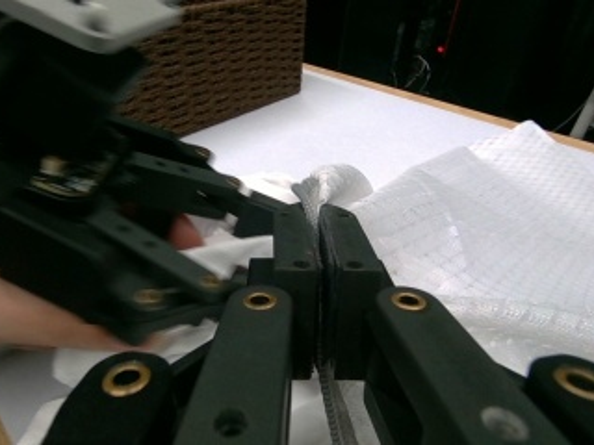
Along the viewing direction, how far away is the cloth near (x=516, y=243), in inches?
10.9 in

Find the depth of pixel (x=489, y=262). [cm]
25.9 cm

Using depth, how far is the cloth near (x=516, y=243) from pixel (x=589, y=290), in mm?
47 mm

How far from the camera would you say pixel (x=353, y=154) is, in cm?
39.4 cm

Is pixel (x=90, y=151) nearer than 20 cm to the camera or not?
yep

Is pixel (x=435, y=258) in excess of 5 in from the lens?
yep

